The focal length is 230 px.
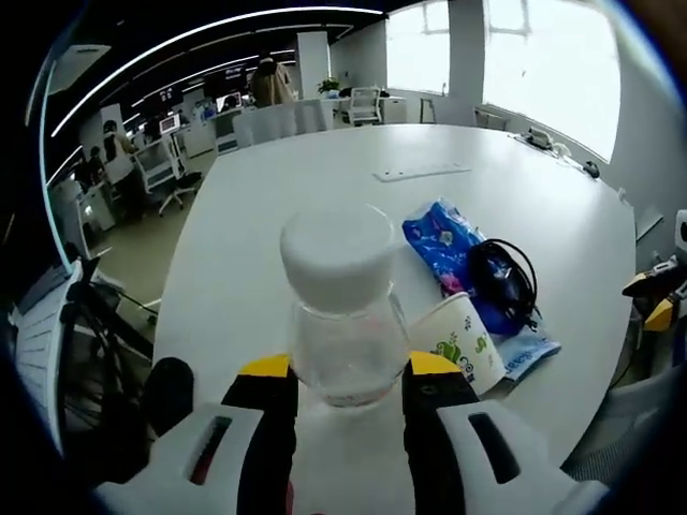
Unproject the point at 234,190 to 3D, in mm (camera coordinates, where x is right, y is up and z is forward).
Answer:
(-286, 161, 491)

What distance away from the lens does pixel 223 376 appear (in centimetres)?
18.2

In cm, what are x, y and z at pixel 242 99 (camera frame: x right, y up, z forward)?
(-145.3, 209.6, 224.8)

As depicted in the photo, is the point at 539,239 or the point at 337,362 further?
the point at 539,239

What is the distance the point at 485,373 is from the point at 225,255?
35.9 cm

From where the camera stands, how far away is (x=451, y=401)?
0.205 ft

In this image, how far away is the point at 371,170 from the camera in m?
0.521

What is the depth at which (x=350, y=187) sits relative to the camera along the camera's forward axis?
0.453m

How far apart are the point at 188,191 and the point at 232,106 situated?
1.203 meters

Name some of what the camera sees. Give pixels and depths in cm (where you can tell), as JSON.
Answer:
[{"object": "paper cup", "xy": [464, 341], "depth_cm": 14.6}, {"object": "clear bottle", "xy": [341, 322]}, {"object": "dark pouch", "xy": [496, 281], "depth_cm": 20.0}]

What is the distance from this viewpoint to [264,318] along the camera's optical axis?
0.236 meters

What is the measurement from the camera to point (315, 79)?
4.072m

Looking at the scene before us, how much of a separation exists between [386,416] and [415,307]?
4.83 inches

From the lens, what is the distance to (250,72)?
6.913 ft

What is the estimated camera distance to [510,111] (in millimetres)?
1732

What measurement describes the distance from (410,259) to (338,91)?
3617mm

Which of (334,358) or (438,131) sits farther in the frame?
(438,131)

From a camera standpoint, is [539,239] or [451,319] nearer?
[451,319]
